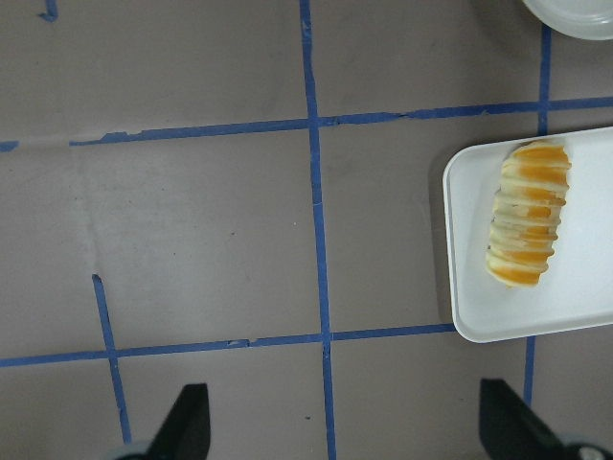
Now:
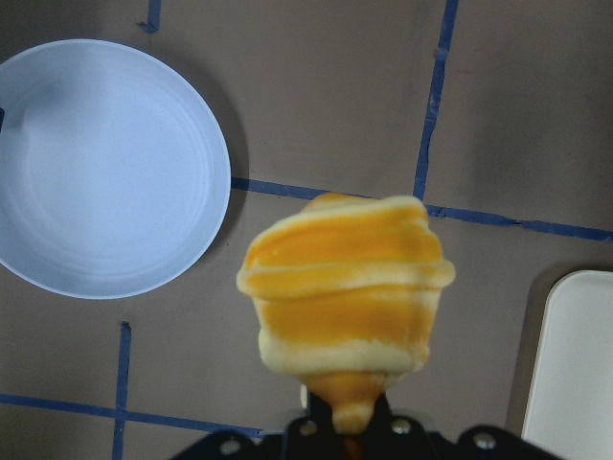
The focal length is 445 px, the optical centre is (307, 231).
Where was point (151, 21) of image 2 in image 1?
[50, 10]
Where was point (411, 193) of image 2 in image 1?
[306, 109]
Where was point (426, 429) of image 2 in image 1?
on the gripper
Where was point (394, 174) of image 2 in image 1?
[287, 97]
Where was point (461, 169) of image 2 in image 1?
[343, 79]
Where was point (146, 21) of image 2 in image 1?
[45, 11]
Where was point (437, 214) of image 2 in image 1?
[332, 123]
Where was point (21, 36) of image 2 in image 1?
out of view
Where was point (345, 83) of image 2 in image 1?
[226, 27]
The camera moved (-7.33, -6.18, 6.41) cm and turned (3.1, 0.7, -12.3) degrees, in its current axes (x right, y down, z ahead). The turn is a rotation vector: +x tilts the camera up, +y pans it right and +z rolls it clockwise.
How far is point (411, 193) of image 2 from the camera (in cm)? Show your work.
Match in image 1: (306, 109)
Lens distortion: small
Without the rotation = (306, 109) rotated by (-3.1, -0.7, 12.3) degrees = (324, 136)
Disparity in x = 324 - 411 = -87 px
Pixels from centre = 324 - 307 = 17 px
Depth = (focal length * move right - pixels from centre * move ahead) / disparity = (445 * (-7.33) - 17 * 6.41) / (-87) = (-3261.85 - 108.97) / (-87) = -3370.82 / (-87) = 38.7 cm
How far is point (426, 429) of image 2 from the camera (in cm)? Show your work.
Match in image 1: it moves with the camera, so can't triangulate
Estimated depth ~ 11.9 cm
